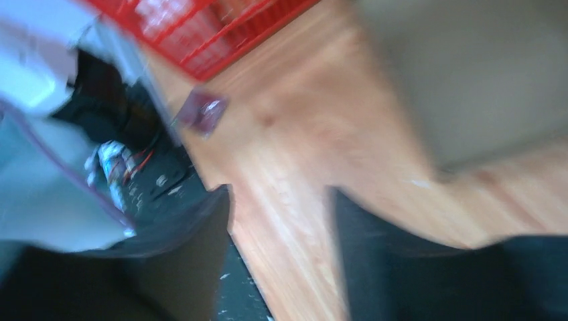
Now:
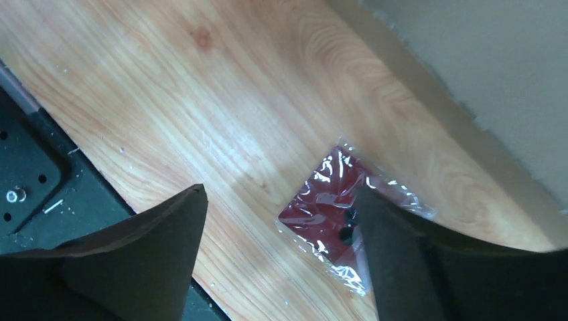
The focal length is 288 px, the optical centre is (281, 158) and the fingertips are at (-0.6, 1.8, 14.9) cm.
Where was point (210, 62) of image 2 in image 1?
[268, 132]
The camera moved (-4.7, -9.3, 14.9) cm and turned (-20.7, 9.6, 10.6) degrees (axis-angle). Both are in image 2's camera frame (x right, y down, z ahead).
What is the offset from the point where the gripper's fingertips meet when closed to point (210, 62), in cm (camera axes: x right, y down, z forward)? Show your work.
In image 1: (268, 132)
Lens distortion: small
With the camera's turn undone = (268, 132) rotated by (20.7, -9.6, -10.6) degrees = (199, 25)
Parallax in y = 25 - 62 = -37 px
Pixels from centre = 25 - 158 = -133 px
Depth = (focal length * move down - pixels from centre * move ahead) / parallax = (288 * (-9.3) - (-133) * 14.9) / (-37) = (-2678.4 - (-1981.7)) / (-37) = -696.7 / (-37) = 18.8 cm
Right of the camera = (x - centre x) * depth / focal length = (210 - 281) * 18.8 / 288 = -4.6 cm
Down from the camera = (y - centre y) * depth / focal length = (62 - 158) * 18.8 / 288 = -6.3 cm
Offset = (right, down, depth) - fingertips = (-4.6, -6.3, 18.8) - (-0.6, 1.8, 14.9) = (-4.0, -8.1, 3.9) cm
Between the fingers? no
